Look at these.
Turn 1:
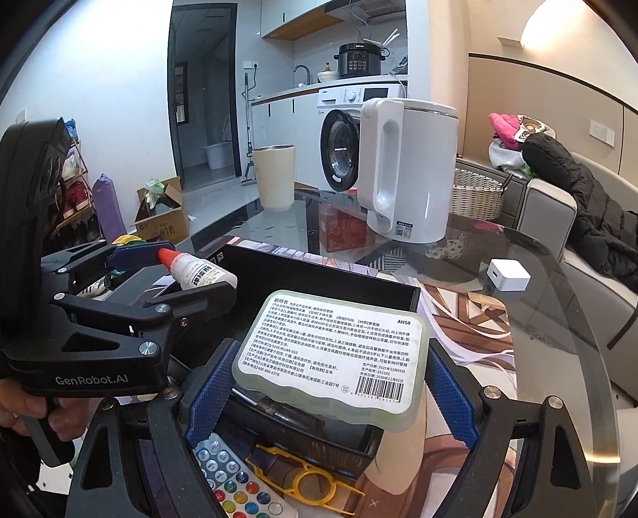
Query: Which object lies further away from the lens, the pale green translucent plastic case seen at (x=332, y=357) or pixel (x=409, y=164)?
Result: pixel (x=409, y=164)
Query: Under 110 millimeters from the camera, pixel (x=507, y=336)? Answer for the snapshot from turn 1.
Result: no
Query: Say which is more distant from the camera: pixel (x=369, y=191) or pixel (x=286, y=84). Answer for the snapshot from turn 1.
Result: pixel (x=286, y=84)
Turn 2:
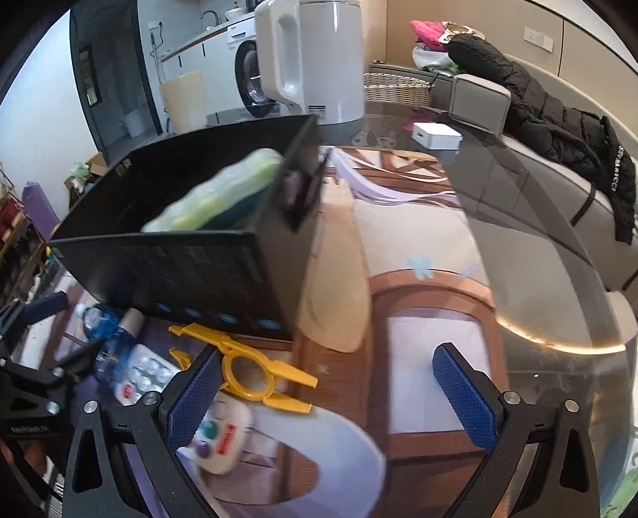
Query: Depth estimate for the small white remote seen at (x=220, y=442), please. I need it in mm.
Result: 83 millimeters
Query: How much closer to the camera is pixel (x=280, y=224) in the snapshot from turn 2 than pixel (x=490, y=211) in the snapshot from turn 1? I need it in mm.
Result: 708 millimeters
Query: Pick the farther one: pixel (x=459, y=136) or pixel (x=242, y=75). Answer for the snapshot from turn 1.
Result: pixel (x=242, y=75)
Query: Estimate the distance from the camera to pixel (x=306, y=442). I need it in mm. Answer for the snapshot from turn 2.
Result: 87 millimeters
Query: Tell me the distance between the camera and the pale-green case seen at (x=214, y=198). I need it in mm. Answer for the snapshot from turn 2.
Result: 100 millimeters
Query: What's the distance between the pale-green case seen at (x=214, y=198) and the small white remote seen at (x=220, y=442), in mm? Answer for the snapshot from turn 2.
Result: 108 millimeters
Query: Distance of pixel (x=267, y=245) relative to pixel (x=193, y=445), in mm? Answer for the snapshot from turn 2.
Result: 98 millimeters
